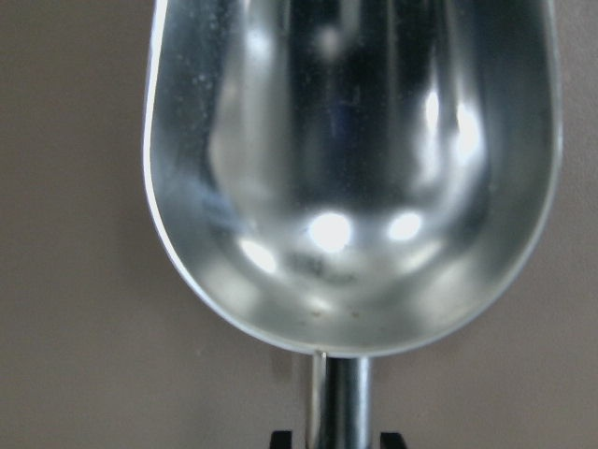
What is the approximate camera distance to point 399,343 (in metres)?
0.12

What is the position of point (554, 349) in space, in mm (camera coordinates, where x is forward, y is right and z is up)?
(161, 95, -47)

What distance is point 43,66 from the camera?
13.9 cm

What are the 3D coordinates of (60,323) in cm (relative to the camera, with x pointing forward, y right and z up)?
(16.7, -9.3, -3.9)

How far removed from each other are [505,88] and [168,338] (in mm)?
145

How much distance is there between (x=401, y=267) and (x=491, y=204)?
0.03 meters

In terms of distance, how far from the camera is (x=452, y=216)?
0.13 meters

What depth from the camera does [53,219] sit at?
15.5cm

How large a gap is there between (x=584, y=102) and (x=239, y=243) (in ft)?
0.38

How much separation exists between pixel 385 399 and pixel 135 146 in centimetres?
13.3

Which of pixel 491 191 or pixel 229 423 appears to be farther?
pixel 229 423

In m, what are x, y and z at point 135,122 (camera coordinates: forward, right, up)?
(0.143, -0.054, 0.033)

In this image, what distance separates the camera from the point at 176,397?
0.574 ft

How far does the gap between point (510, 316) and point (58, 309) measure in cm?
17.0

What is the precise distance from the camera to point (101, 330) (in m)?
0.17

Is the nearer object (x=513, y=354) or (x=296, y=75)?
(x=296, y=75)

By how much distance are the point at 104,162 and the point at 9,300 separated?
0.07 metres

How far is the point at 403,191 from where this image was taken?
0.13 m

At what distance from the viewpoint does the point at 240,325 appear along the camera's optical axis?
4.67 inches

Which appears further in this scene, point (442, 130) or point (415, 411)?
point (415, 411)

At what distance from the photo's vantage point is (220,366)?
0.557 feet
